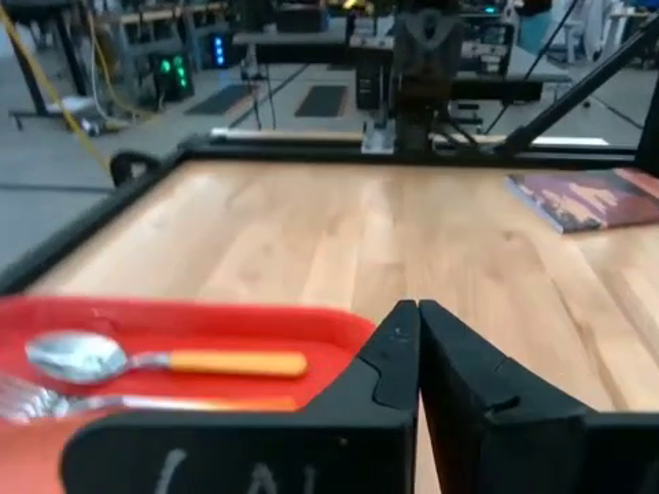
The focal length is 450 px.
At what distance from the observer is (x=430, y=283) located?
0.425 m

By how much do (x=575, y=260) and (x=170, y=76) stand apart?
601.7cm

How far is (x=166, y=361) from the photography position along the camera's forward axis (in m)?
0.342

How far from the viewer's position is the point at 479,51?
1.570 feet

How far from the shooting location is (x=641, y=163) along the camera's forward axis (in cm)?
64.8

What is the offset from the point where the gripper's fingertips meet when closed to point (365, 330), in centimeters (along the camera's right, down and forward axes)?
(0.7, 4.3, 23.1)

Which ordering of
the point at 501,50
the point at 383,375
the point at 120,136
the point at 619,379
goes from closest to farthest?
the point at 383,375 < the point at 619,379 < the point at 501,50 < the point at 120,136

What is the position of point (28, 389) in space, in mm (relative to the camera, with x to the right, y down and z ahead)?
(-212, 101, 333)

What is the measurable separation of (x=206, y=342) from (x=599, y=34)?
5.262 m

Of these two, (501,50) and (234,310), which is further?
(501,50)

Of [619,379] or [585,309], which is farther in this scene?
[585,309]

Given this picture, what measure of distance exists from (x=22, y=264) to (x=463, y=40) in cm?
50.7

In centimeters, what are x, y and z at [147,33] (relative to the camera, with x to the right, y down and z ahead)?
(-220.8, -261.6, 567.7)

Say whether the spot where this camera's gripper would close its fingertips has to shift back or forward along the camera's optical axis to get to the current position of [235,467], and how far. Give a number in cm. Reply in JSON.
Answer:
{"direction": "back", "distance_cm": 7.1}

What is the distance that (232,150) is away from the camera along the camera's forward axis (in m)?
0.760

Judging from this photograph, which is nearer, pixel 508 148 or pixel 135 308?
pixel 135 308

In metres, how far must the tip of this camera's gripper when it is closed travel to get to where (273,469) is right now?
0.076

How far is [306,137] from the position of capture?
2.628 feet

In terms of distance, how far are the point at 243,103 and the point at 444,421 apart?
18.310 feet

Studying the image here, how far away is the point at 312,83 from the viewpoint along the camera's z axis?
5.648 metres

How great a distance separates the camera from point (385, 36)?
50.2 centimetres

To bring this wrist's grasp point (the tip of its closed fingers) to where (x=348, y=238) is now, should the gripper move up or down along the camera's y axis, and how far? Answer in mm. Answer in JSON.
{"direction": "up", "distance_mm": 30}

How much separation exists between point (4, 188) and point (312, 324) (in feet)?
12.151

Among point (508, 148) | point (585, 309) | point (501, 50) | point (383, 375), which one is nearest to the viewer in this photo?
point (383, 375)

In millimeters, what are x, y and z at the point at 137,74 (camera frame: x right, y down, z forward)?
(-2189, -1987, 5356)

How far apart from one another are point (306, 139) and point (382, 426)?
0.785 meters

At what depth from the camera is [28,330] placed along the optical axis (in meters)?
0.389
